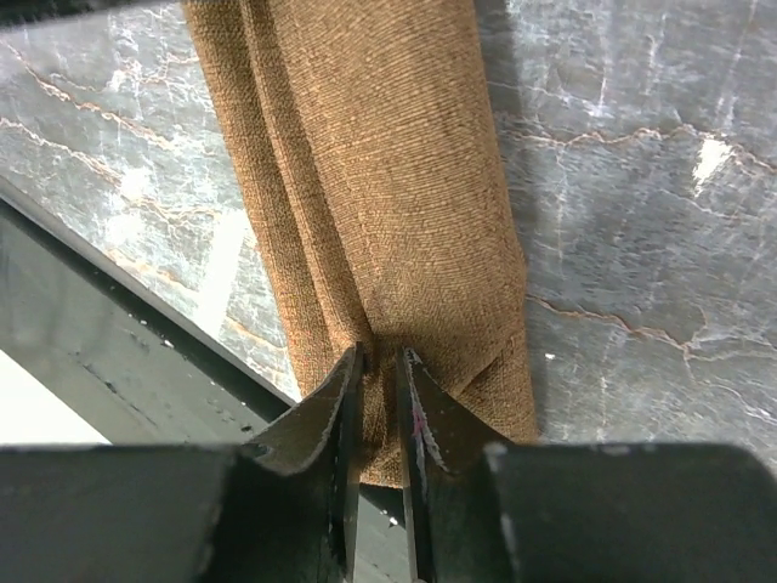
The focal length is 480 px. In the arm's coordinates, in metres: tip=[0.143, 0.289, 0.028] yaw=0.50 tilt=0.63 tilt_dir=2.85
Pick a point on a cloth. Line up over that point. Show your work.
Cloth: pixel (352, 106)
Where the gripper would land: (380, 359)
Offset right in the image ≈ -0.008 m
Offset up in the image ≈ 0.074 m
Image right, in the arm's axes = (cos(yaw), sin(yaw)) = (cos(0.50), sin(0.50)) = (0.878, 0.479)
Image up, in the arm's axes = (-sin(yaw), cos(yaw)) = (-0.479, 0.878)
Move = offset right × image right + offset up × image up = -0.008 × (0.878, 0.479) + 0.074 × (-0.479, 0.878) = (-0.042, 0.061) m
Target = tip + move = (0.143, 0.289) + (-0.042, 0.061) = (0.101, 0.350) m
Distance to move = √((-0.042)² + 0.061²) = 0.074 m
Already lined up (within 0.02 m)? 0.074 ≥ 0.02, so no
